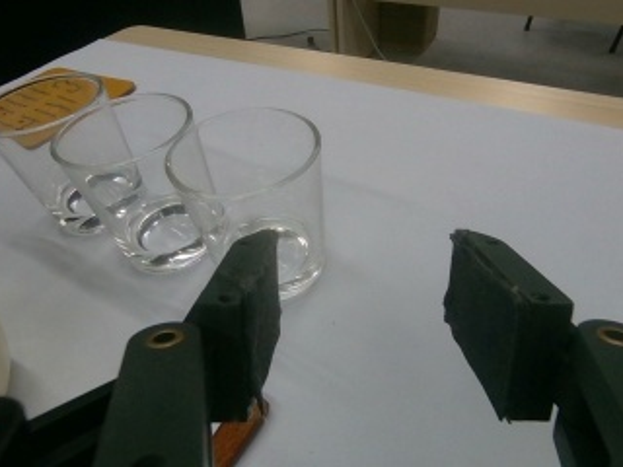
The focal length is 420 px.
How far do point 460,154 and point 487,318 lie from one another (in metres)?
0.26

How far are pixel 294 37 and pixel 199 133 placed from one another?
2.25m

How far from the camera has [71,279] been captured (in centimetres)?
26.9

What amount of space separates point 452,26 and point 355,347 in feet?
7.79

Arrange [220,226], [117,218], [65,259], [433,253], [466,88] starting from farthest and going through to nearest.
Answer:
[466,88] > [65,259] > [433,253] > [117,218] > [220,226]

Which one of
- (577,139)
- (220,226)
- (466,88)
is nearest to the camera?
(220,226)

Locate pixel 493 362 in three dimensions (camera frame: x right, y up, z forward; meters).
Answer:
(0.034, -0.024, 0.078)

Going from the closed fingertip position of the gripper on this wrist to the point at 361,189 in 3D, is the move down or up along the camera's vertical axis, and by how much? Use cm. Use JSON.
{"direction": "up", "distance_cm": 3.8}

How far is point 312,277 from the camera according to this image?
9.52 inches

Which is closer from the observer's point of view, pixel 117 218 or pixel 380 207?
pixel 117 218

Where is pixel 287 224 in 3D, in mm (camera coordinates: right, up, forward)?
(-11, 4, 198)

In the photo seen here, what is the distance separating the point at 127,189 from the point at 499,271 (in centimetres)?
18.9

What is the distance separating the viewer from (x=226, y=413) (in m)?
0.08

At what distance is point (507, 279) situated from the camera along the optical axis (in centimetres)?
7.4

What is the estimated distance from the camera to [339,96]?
0.40 m

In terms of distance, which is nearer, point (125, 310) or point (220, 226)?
point (220, 226)

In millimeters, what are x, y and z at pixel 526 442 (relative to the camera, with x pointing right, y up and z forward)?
(91, -89, 175)

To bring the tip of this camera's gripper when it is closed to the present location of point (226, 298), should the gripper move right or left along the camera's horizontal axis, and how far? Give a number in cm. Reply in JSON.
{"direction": "left", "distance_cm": 2.8}

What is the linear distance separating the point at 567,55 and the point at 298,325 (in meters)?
2.14

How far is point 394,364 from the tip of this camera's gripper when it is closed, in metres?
0.11

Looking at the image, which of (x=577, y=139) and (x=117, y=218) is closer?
(x=117, y=218)

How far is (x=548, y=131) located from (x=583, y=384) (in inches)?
12.62

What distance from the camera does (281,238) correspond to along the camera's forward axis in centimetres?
20.2

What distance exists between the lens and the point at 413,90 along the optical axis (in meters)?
0.43

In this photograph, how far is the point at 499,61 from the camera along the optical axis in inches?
73.10

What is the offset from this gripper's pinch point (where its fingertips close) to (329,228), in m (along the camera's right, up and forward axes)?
(-0.001, 0.010, 0.164)

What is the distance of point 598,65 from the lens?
1.75 meters
